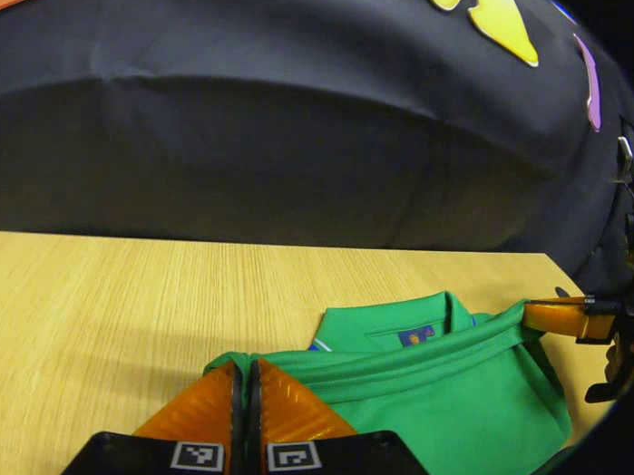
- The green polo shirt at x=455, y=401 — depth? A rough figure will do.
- about 17 cm
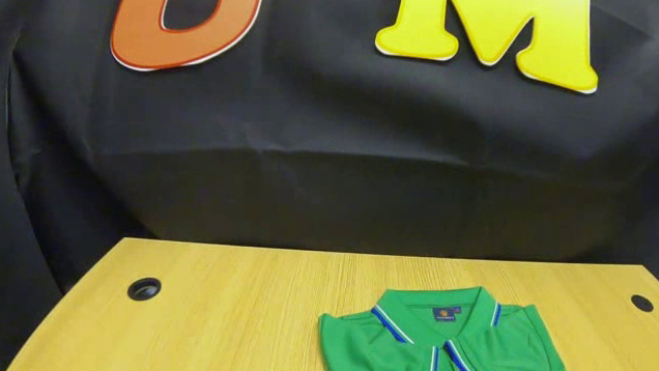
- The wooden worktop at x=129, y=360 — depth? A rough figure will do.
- about 26 cm
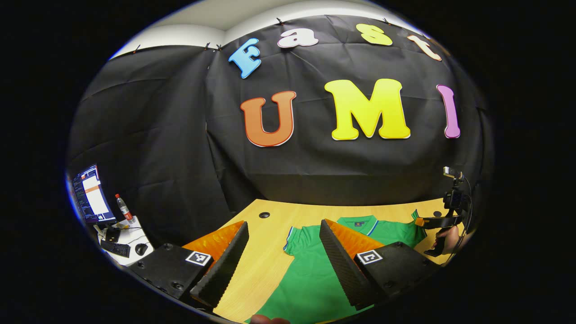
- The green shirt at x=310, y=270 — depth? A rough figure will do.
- about 27 cm
